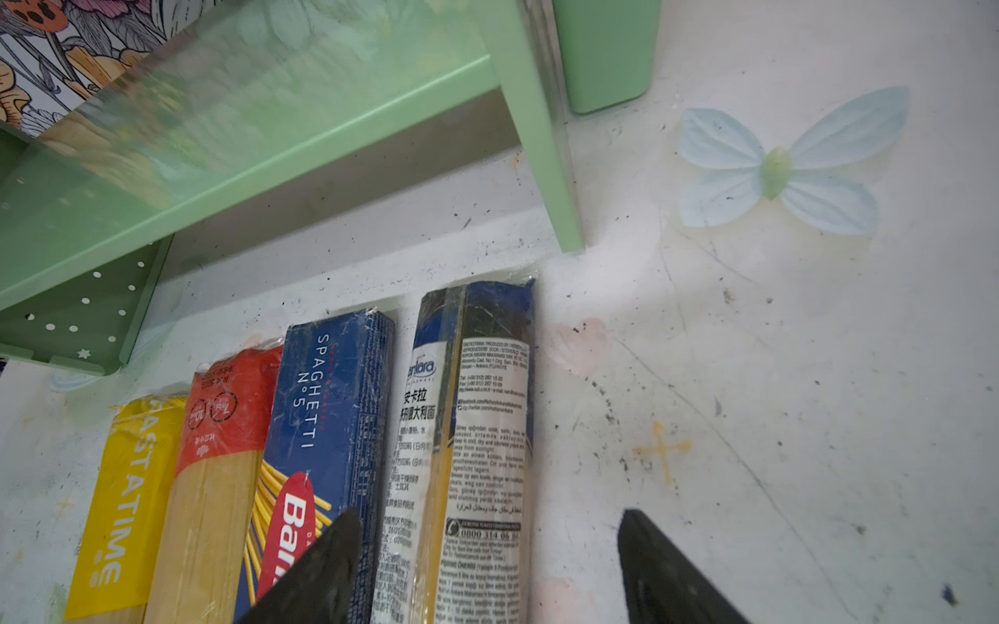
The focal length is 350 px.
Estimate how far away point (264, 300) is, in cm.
32.0
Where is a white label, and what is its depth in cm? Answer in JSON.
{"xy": [480, 551], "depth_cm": 15.2}
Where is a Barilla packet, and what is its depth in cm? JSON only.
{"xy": [320, 471], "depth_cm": 19.9}
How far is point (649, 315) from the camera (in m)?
0.188
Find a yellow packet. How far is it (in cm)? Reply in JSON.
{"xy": [112, 577], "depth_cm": 23.6}
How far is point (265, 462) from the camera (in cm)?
21.4
